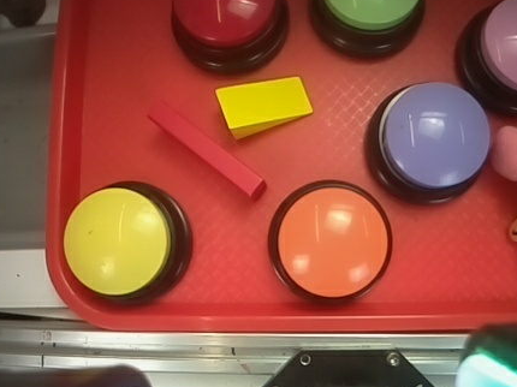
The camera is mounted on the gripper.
Operator: To push the yellow button near (118, 234) off the farther of the photo's left and right edges, which side of it do I poke, left or right?
Robot: left
Operator: If the yellow button near (118, 234) should be pushed toward the small yellow block near (254, 108), do the fingers go on its left or right side in the camera image?
Robot: left
